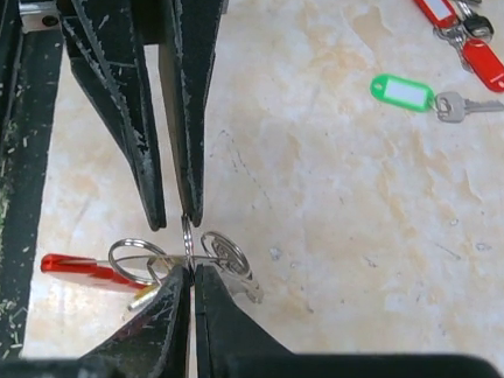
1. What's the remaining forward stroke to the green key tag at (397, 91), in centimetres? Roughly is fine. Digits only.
21
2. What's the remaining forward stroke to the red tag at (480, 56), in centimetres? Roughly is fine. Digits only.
24
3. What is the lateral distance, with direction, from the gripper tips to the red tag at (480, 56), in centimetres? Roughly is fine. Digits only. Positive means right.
22
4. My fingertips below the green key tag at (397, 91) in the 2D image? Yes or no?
Yes.
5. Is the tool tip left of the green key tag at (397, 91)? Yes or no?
Yes.
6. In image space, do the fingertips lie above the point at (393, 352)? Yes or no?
Yes.
